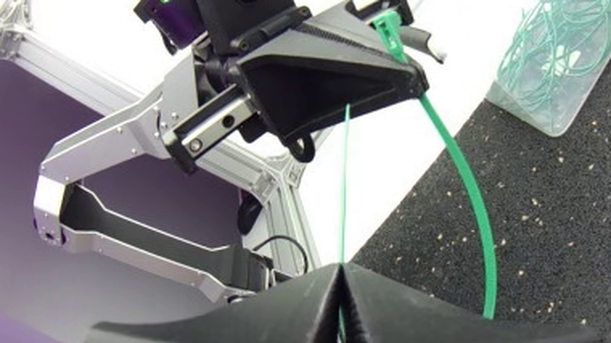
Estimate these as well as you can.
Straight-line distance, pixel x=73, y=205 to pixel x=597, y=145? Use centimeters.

57.7 centimeters

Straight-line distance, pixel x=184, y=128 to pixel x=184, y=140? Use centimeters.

1.0 centimeters

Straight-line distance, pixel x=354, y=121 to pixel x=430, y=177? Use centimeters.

29.3 centimeters

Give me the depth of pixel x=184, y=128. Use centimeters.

17.8 centimeters

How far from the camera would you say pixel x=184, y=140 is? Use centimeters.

17.1 centimeters

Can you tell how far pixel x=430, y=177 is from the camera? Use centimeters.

44.9 centimeters

